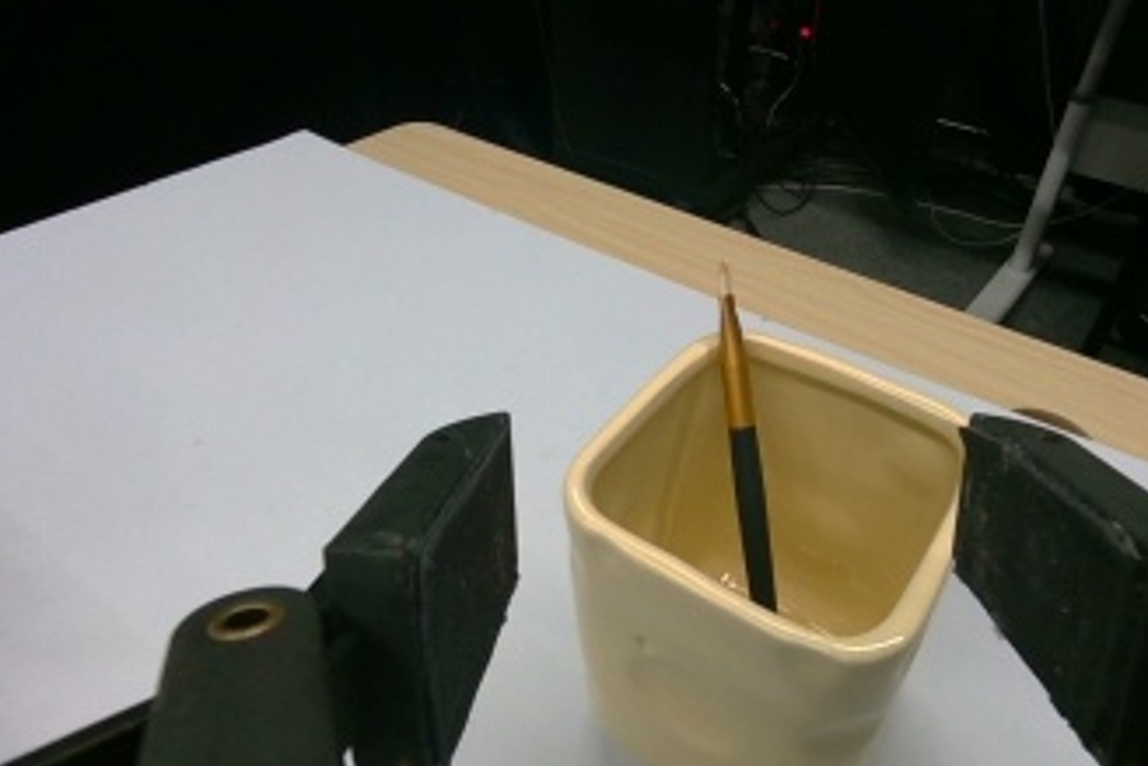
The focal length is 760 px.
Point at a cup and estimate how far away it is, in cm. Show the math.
Location: (740, 690)
Endpoints: (568, 501), (916, 648)
Size in the image = √((916 − 568)² + (648 − 501)²) = 378 px
True size ≈ 7.5 cm
Distance = focal length × true size / size in the image = 760 × 7.5 / 378 = 15.1 cm
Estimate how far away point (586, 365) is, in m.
0.37
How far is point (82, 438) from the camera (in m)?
0.33
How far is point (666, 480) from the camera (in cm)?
21.3
